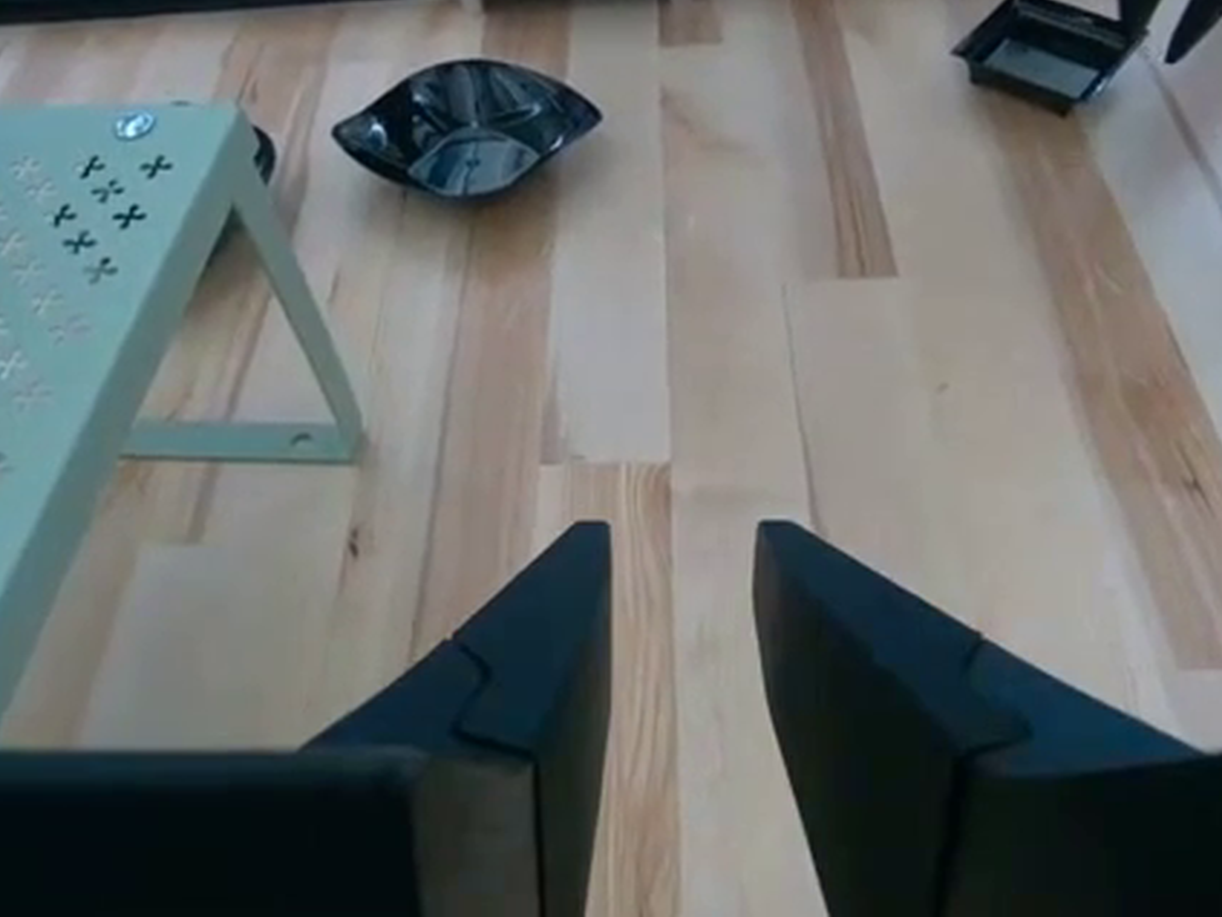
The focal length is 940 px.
Were the square mini plate at column 1047, row 50 exchanged with an item placed at the very middle of the picture, in which direction, left or right, would the square mini plate at column 1047, row 50 be carried?
Left.

Viewed in portrait after a clockwise quarter-turn, does the square mini plate at column 1047, row 50 lie toward the top or bottom?
Bottom.

